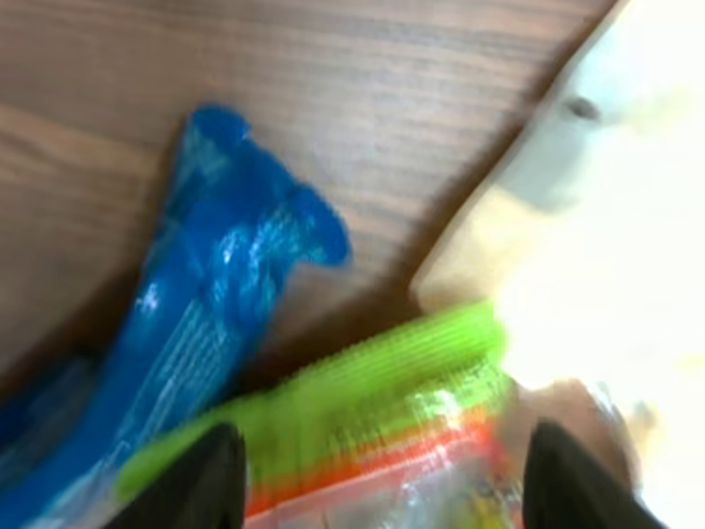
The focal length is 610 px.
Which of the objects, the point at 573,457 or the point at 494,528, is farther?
the point at 494,528

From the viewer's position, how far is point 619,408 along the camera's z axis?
224mm

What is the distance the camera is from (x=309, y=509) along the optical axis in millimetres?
164

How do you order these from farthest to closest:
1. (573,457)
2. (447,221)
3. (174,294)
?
(447,221), (174,294), (573,457)

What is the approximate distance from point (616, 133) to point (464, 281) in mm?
63

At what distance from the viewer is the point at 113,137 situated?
183mm

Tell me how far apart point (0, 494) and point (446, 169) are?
0.156 metres

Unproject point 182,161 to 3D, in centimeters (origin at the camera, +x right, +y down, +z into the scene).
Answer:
(-4.8, -2.9, 17.2)

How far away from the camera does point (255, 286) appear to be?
0.536ft

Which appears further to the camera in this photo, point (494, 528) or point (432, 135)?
point (432, 135)

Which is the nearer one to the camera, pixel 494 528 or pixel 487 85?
pixel 494 528

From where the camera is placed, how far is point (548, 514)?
66mm

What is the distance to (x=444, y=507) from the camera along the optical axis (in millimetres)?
160

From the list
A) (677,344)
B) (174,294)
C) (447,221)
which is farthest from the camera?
(447,221)

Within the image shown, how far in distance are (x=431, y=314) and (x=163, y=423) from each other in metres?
0.083

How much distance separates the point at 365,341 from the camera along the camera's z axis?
0.681ft

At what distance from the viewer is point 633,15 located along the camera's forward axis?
188 millimetres

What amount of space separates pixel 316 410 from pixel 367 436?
0.060 ft

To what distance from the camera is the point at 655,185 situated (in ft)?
0.559

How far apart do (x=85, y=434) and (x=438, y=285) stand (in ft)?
0.344

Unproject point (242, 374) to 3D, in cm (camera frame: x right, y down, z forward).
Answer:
(-3.6, 3.6, 20.4)

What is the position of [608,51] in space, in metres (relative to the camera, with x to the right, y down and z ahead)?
(0.081, -0.067, 0.185)

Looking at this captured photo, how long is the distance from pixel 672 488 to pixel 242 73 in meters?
0.197
